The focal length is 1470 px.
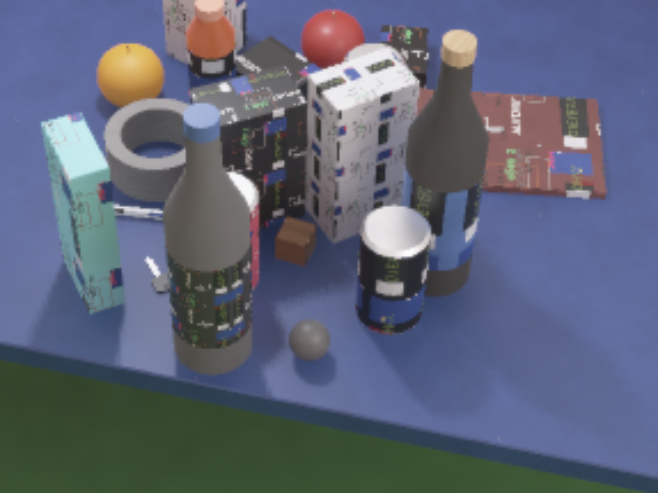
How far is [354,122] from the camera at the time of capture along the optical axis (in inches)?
55.13

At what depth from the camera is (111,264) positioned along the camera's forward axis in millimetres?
1408

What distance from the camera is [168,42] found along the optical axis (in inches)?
66.55

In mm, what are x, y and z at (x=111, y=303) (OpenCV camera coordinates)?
(-214, 56, 1448)

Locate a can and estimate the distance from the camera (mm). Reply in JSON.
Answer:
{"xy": [393, 269], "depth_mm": 1361}

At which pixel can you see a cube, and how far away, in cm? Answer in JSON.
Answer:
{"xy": [296, 241], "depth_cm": 147.3}

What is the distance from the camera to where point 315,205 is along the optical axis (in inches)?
59.87

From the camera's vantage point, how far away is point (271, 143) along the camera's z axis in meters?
1.44

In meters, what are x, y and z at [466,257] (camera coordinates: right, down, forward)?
(0.136, 0.011, 1.448)

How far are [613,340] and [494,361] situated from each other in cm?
12.4

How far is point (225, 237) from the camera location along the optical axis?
126.4cm

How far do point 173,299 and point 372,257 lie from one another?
0.19m

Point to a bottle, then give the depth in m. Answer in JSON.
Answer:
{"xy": [448, 166], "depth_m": 1.334}

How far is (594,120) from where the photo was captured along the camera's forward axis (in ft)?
5.38

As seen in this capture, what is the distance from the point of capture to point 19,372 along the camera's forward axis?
7.559ft

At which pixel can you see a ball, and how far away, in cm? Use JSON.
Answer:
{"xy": [308, 340], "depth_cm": 138.6}

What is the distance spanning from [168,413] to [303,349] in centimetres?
91.2

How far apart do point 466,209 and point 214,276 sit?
0.841 ft
